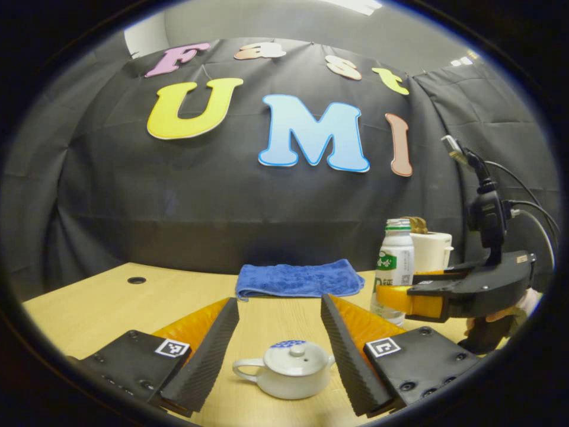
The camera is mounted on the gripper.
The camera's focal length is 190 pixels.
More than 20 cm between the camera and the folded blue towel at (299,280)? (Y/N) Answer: Y
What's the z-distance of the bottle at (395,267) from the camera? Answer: 20.7 cm
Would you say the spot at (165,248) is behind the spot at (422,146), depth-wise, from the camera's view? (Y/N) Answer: N
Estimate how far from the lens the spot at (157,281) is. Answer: 42.0 cm
